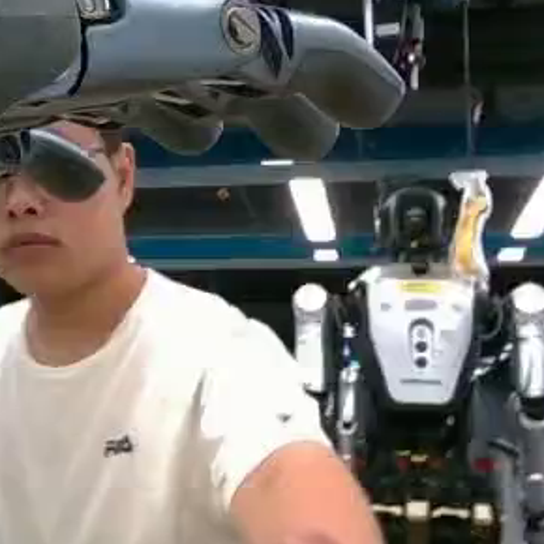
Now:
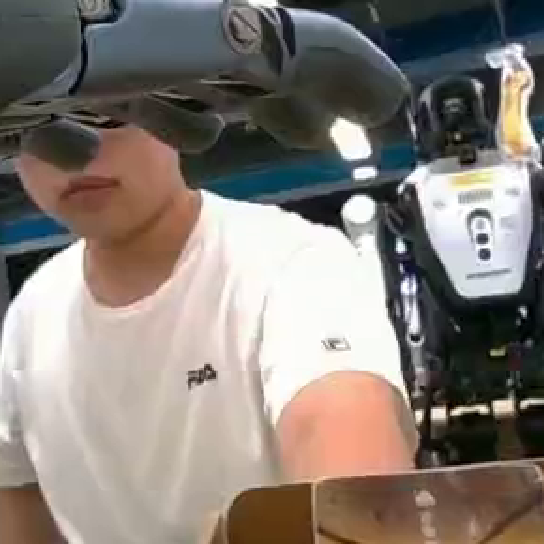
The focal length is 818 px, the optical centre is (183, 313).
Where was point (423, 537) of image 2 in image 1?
out of view
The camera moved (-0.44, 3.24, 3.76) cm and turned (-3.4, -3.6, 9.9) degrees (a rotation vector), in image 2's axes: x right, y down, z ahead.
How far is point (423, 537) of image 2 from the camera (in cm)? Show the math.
Same point in image 1: out of view, so can't triangulate
Depth by eye ≈ 18.8 cm
